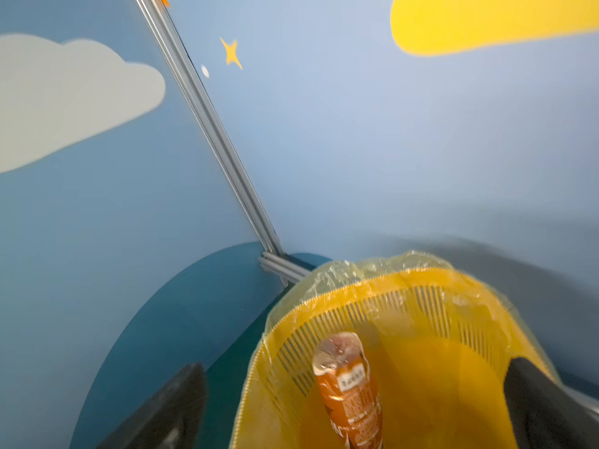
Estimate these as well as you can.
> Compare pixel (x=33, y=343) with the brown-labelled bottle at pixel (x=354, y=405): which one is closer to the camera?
the brown-labelled bottle at pixel (x=354, y=405)
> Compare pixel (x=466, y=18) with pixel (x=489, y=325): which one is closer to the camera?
pixel (x=466, y=18)
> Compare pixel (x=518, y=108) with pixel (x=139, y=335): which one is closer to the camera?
pixel (x=518, y=108)
